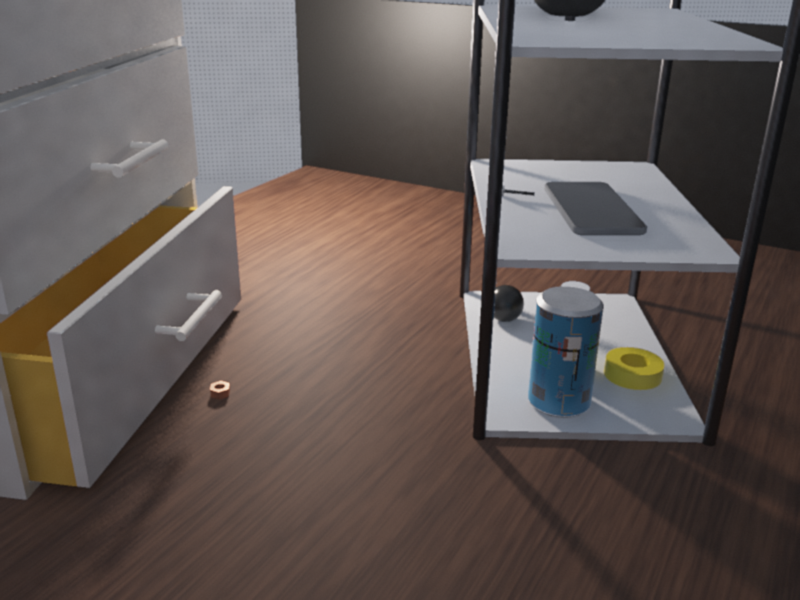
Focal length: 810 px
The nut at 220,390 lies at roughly 34.3 inches from the camera.
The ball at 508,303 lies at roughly 39.4 inches from the camera.
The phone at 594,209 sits 32.9 inches from the camera.
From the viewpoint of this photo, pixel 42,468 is 28.4 inches away.
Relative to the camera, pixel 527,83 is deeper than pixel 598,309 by 23.8 inches.
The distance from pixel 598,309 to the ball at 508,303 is 8.6 inches.
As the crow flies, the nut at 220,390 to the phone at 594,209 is 17.2 inches.
